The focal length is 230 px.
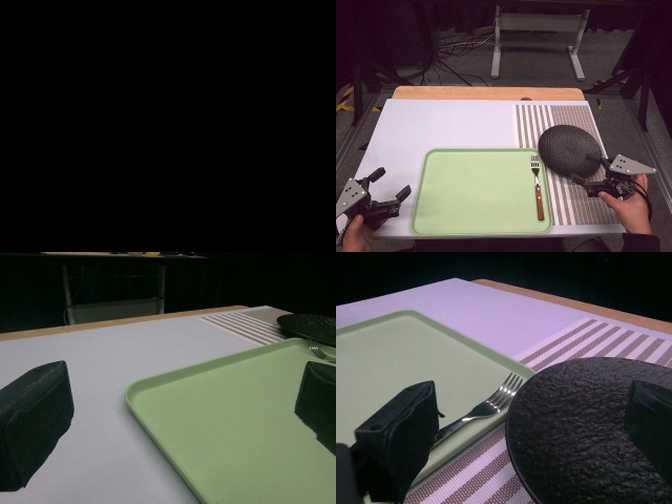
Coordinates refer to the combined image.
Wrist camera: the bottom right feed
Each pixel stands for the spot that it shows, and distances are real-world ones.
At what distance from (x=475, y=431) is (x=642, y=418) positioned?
159 mm

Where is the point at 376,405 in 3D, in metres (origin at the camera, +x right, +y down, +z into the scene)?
(-0.142, 0.031, 0.258)

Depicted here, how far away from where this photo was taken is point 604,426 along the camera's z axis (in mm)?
203

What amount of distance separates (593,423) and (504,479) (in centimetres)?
9.4

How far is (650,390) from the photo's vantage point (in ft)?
0.251

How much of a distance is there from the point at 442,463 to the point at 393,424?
5.64 inches

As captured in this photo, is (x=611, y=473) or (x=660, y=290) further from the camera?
(x=660, y=290)

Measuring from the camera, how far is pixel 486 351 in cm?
32.4

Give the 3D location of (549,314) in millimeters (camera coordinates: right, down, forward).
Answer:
(91, -126, 449)

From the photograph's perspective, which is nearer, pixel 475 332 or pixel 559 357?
pixel 559 357

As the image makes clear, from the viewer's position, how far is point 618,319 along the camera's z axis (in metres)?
0.435

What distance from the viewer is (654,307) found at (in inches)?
57.69

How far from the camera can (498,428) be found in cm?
22.2

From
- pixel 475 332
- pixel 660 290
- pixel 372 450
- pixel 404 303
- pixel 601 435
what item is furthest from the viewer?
pixel 660 290

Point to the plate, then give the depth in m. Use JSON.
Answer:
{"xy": [592, 425], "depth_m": 0.204}

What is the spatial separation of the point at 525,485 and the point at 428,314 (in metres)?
0.431

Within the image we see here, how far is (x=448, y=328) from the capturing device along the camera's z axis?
15.27 inches

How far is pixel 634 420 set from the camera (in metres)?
0.083
